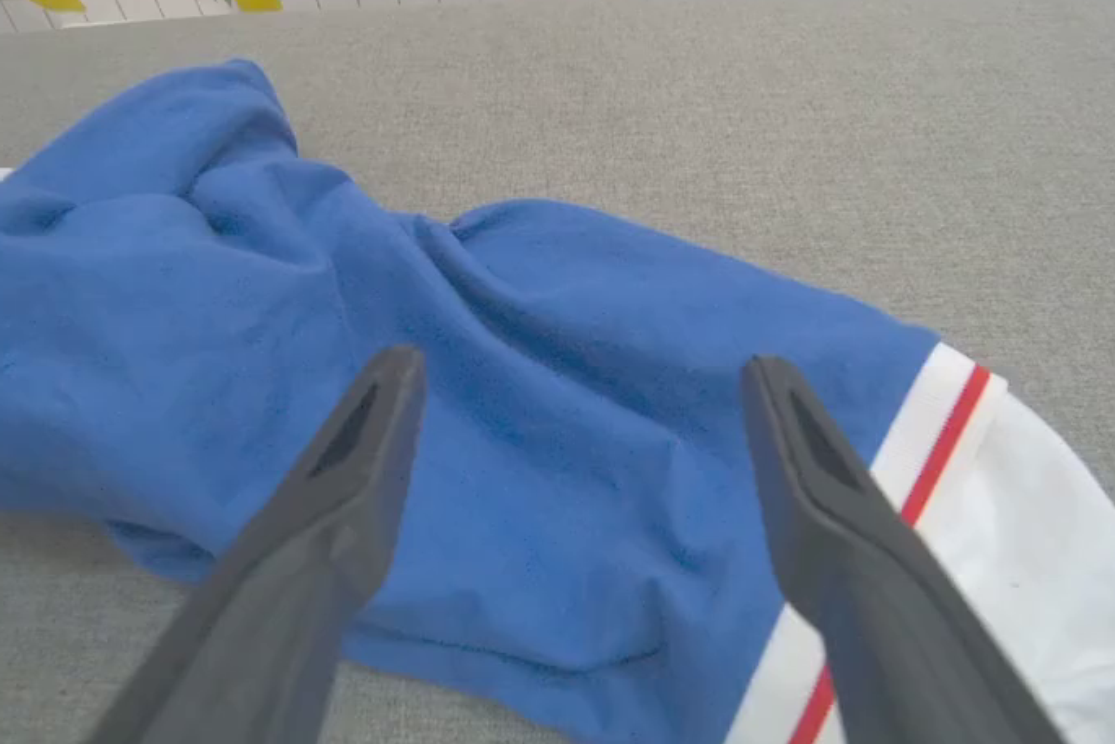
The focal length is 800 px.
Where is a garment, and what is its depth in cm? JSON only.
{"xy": [240, 350], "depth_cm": 18.9}
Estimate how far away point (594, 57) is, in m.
0.377
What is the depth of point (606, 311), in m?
0.220
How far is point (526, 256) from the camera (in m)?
0.248
